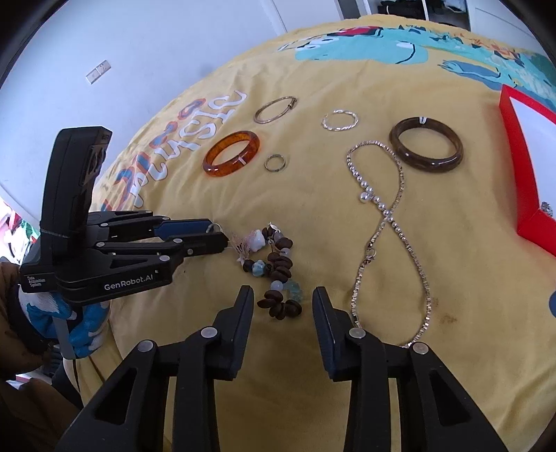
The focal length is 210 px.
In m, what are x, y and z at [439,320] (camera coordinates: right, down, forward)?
(0.093, 0.053, 0.089)

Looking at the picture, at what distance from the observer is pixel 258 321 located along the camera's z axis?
0.428 feet

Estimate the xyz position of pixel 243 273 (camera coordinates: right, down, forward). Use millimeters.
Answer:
(-26, 35, 154)

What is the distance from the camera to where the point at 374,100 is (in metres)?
0.21

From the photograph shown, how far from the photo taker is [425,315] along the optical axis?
9.4 centimetres

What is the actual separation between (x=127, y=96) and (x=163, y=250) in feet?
5.03

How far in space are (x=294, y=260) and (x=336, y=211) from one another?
48 millimetres

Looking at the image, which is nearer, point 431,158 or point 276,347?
point 276,347

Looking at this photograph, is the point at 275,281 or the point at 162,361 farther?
the point at 275,281

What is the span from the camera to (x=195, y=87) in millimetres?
606

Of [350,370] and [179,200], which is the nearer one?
[350,370]

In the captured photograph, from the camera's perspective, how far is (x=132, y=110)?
1.05 m

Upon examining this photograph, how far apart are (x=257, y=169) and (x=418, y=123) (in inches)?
6.98

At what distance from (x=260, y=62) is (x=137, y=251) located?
0.58 m

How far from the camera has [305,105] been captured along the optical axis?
0.25 meters

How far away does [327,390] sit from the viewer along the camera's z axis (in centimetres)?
9.3

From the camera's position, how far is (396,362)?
5.8 centimetres

